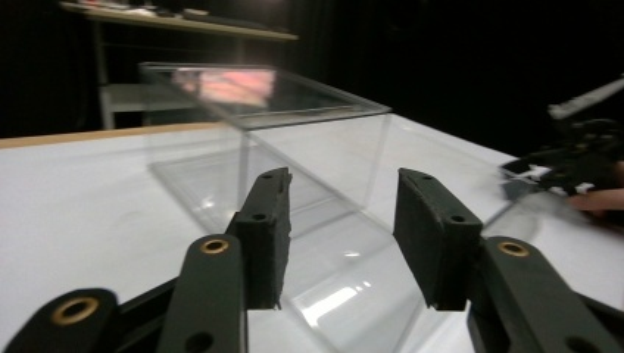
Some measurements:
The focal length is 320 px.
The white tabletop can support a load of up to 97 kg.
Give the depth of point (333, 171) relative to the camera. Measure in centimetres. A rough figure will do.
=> 29 cm
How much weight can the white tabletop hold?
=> Up to 97 kg
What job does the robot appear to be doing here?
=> It seems to be reaching with its open gripper towards the clear container on the table, perhaps to grasp or move it.
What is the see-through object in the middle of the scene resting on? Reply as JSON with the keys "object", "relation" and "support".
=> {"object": "clear box", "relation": "on", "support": "white table"}
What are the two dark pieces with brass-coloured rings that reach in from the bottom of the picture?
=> They are the fingers of the gripper that the camera is mounted on.
